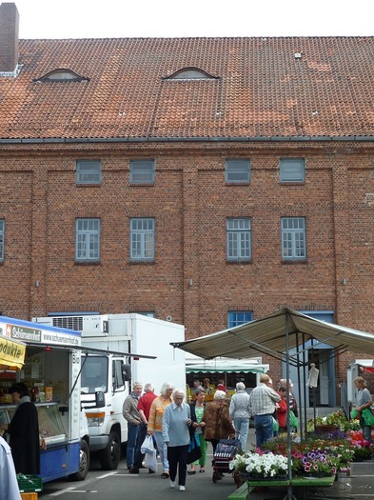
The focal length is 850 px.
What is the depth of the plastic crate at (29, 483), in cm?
1083.6
